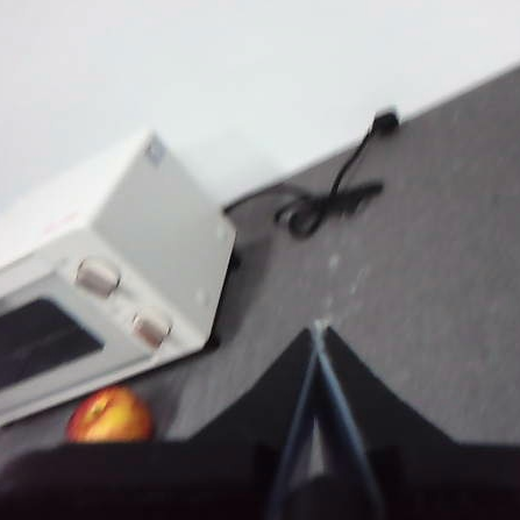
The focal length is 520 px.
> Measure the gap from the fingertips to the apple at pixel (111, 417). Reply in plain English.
From the end effector fingertips to the apple at pixel (111, 417) it is 41 cm.
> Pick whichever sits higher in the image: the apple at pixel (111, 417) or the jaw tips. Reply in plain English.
The jaw tips are higher in the image.
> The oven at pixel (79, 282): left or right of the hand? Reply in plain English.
With respect to the fingers, the oven at pixel (79, 282) is located on the left.
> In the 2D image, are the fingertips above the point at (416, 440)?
Yes.
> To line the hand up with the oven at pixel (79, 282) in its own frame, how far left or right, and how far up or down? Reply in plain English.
The alignment correction needed for the oven at pixel (79, 282) in the gripper's own frame is 21 cm to the left and 13 cm down.
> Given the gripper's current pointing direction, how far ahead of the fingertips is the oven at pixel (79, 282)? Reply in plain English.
Along the gripper's pointing direction, the oven at pixel (79, 282) lies ahead of the fingertips by 31 cm.
